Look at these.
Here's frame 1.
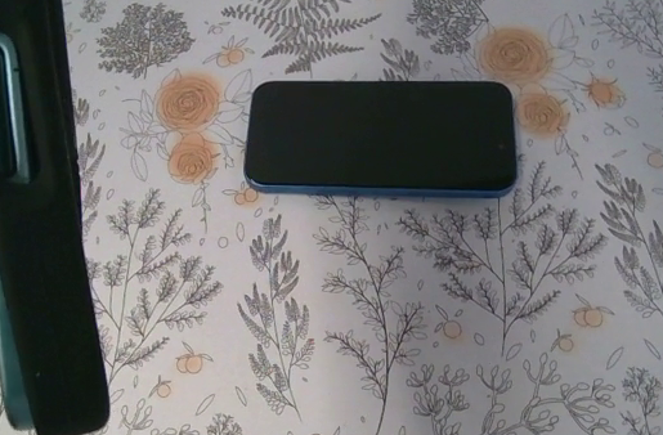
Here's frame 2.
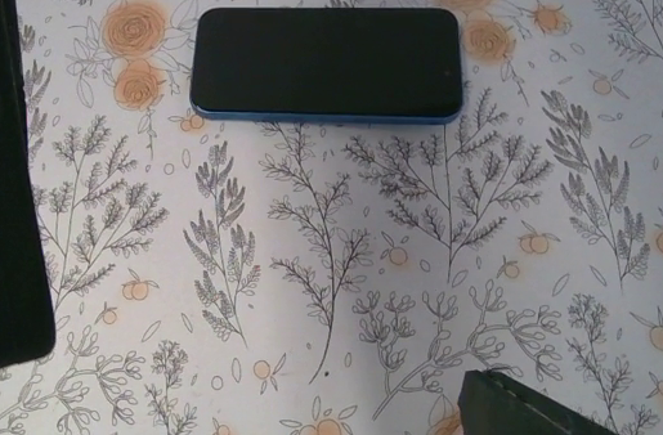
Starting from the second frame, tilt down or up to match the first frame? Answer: up
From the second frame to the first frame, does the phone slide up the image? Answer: no
